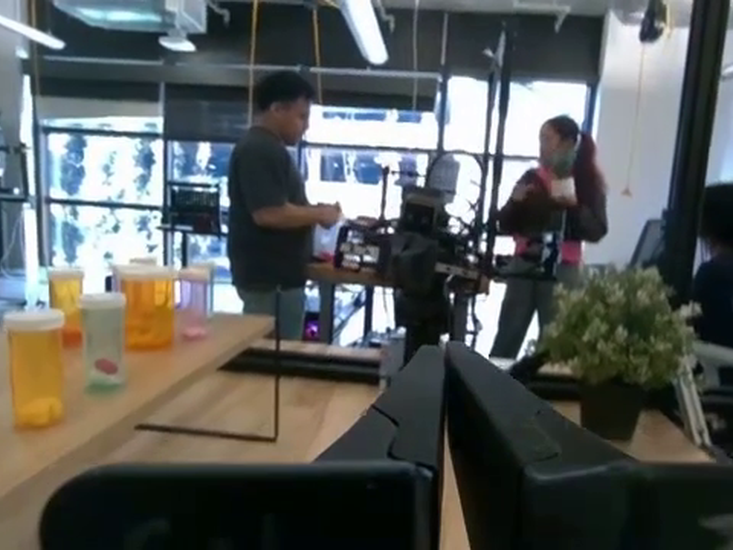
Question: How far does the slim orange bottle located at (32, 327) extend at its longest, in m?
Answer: 0.064

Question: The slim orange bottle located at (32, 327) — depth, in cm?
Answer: 25.5

